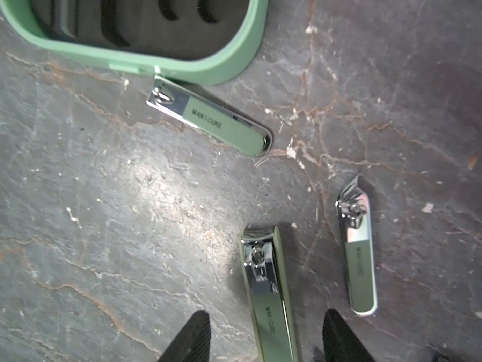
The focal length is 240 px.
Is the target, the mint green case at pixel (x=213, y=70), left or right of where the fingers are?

Left.

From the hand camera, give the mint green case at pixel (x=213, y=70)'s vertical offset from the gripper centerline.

0.088m up.

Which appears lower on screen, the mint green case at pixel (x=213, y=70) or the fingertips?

The fingertips.

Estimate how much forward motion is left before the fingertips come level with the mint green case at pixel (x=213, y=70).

0.044m.

